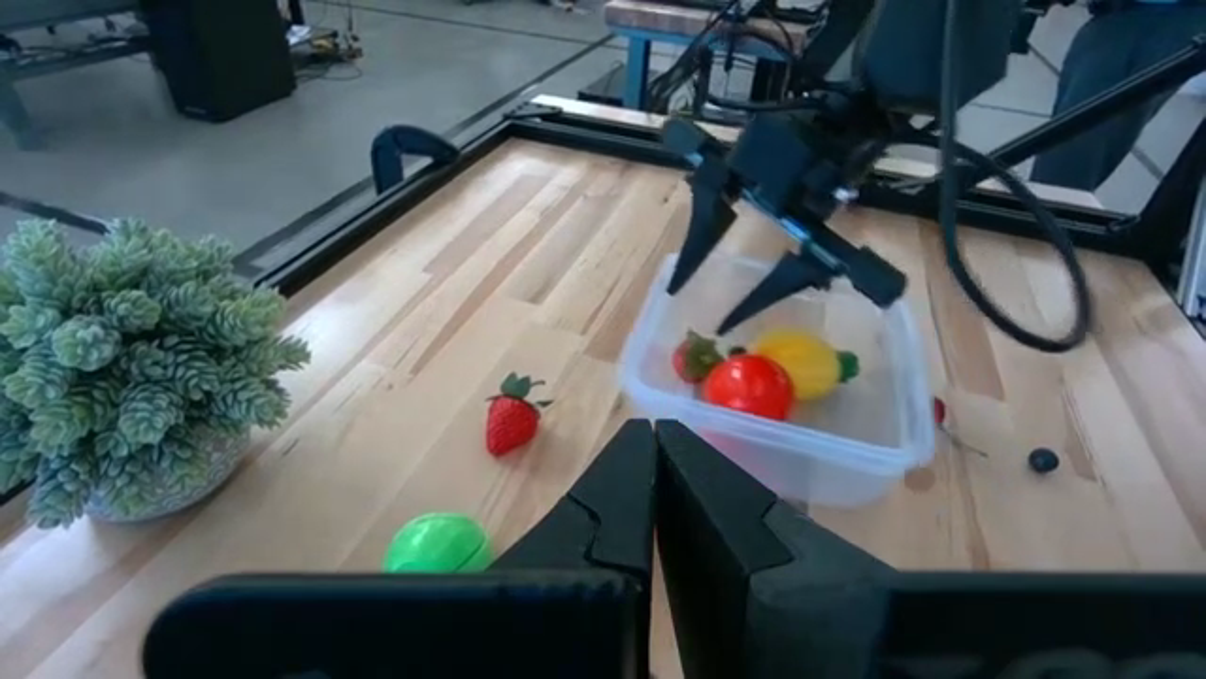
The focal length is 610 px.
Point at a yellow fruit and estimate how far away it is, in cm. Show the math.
Pixel: (818, 366)
Edges: (781, 330), (836, 387)
Apparent size = √((836 − 781)² + (387 − 330)²) = 79 px
Physical size ≈ 5.2 cm
Distance from the camera = focal length × physical size / apparent size = 610 × 5.2 / 79 = 40.2 cm
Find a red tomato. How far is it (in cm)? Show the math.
Pixel: (747, 385)
Edges: (710, 373), (792, 395)
Apparent size = √((792 − 710)² + (395 − 373)²) = 85 px
Physical size ≈ 5.2 cm
Distance from the camera = focal length × physical size / apparent size = 610 × 5.2 / 85 = 37.3 cm
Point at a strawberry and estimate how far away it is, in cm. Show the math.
Pixel: (513, 417)
Edges: (493, 455), (530, 380)
Apparent size = √((530 − 493)² + (455 − 380)²) = 84 px
Physical size ≈ 5.3 cm
Distance from the camera = focal length × physical size / apparent size = 610 × 5.3 / 84 = 38.5 cm
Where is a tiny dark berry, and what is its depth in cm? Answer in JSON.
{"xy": [1044, 461], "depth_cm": 38.3}
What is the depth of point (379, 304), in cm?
47.9
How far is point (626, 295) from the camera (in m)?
0.515
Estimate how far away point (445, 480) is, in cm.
35.2
